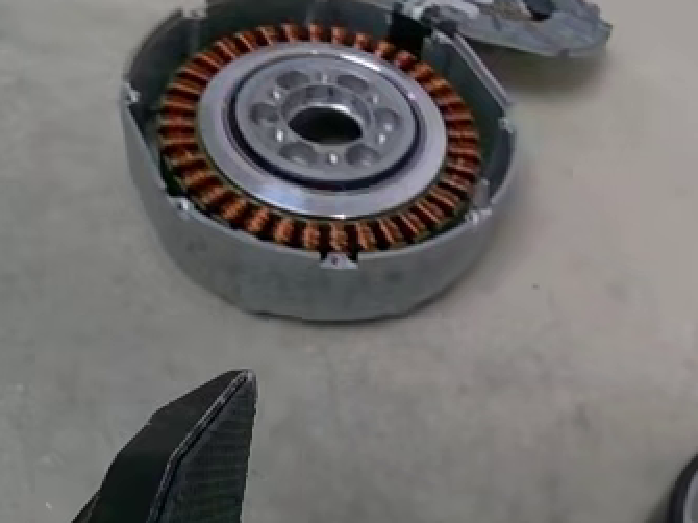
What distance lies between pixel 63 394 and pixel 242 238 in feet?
0.152

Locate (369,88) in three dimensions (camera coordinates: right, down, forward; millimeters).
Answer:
(5, -43, 204)

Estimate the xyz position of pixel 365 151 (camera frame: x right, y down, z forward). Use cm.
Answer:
(0.4, -2.6, 19.2)

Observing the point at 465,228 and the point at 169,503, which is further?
the point at 465,228

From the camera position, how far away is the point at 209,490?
0.286ft

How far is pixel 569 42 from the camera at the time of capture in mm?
232

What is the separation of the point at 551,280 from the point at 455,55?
0.065m

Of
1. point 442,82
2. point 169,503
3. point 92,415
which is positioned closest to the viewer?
point 169,503

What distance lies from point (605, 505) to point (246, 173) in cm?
10.4

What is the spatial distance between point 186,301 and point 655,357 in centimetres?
10.8

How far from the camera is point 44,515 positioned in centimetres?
14.9

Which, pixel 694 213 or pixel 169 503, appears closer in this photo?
pixel 169 503

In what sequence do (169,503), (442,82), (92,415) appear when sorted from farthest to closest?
(442,82), (92,415), (169,503)

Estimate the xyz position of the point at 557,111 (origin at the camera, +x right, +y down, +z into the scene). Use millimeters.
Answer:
(62, -45, 241)

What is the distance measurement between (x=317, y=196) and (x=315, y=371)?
3.8 cm

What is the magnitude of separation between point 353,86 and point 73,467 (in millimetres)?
109

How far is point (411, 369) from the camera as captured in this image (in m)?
0.179

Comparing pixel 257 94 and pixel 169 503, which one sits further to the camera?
pixel 257 94

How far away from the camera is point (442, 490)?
0.529 feet

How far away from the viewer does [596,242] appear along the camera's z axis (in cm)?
20.9

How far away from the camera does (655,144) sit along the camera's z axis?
237 millimetres

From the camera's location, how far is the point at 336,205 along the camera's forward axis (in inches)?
7.12

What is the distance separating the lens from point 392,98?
20.2 centimetres
